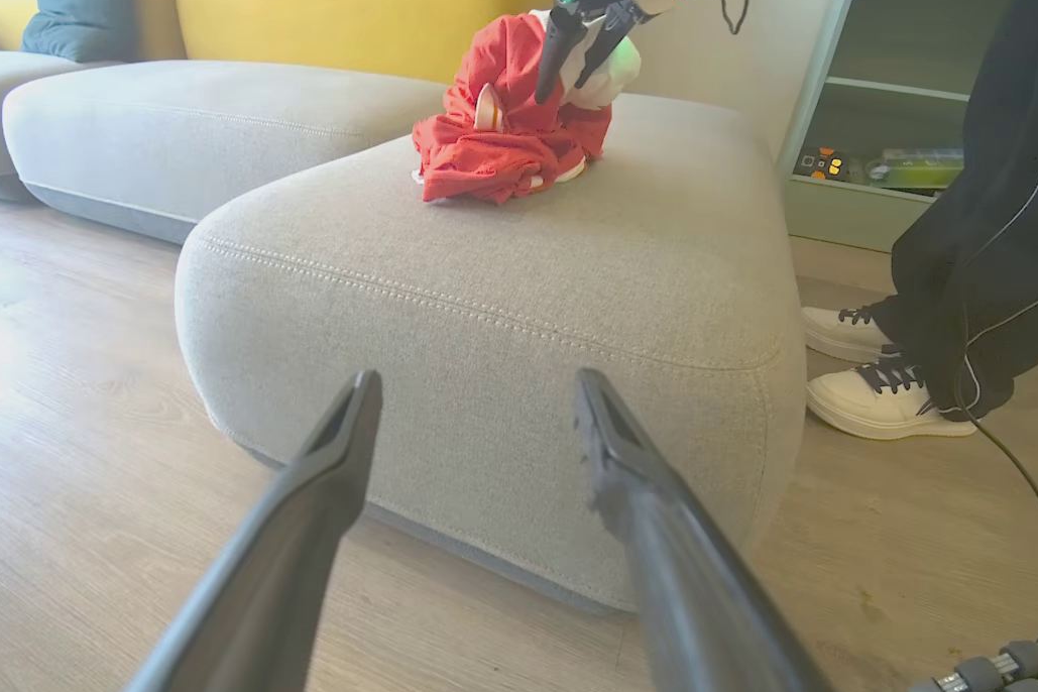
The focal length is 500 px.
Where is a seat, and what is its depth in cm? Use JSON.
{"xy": [495, 300], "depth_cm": 35.1}
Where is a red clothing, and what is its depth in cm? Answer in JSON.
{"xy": [503, 129], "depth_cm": 42.8}
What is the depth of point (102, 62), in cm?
134.9
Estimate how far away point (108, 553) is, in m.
0.521
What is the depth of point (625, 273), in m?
0.358
